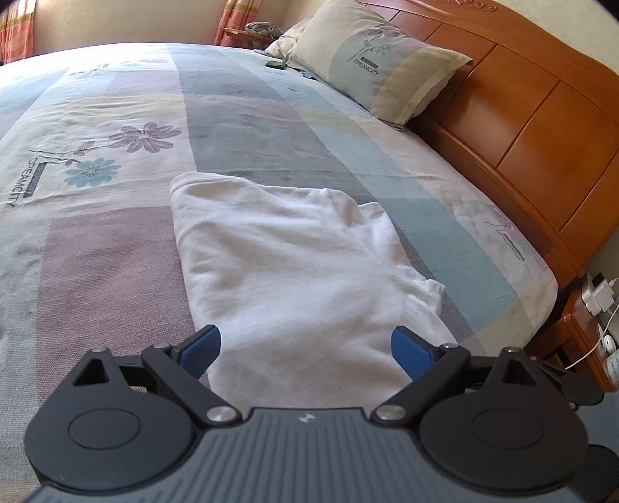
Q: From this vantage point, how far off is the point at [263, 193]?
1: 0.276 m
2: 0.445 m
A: 1
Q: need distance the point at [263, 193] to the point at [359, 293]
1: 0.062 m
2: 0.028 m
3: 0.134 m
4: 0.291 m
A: 3
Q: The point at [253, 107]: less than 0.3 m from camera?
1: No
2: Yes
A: 1
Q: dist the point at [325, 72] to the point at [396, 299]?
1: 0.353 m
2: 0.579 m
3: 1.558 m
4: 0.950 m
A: 4
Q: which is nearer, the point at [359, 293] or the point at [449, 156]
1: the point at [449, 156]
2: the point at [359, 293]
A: 2
